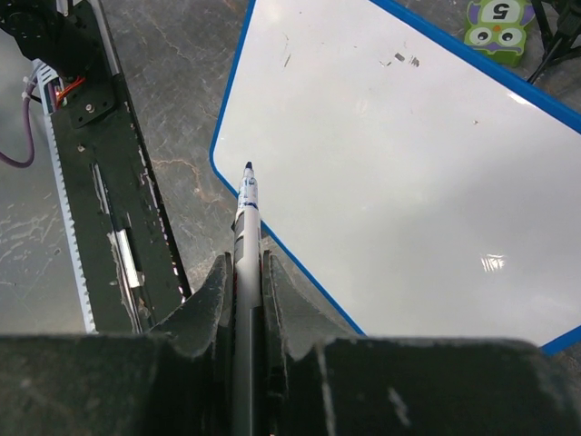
Weighing pixel column 50, row 318 against pixel column 348, row 181 for camera distance, the nearer is pixel column 348, row 181.
Weighing pixel column 308, row 152 against pixel column 228, row 208 for camera distance, the nearer is pixel column 308, row 152.
Weighing pixel column 368, row 232 against pixel column 213, row 402 for camera distance, the nearer is pixel column 213, row 402.
The z-distance from the camera to pixel column 515, row 259 is 23.0 centimetres.
Straight-line distance, pixel column 50, row 318 to pixel column 308, row 152: 36.3 centimetres.
The distance separating pixel column 228, row 208 and pixel column 515, row 259 is roughly 26.3 centimetres.
The 3D distance between pixel column 213, row 402 and pixel column 348, row 181 comes to 24.0 centimetres.
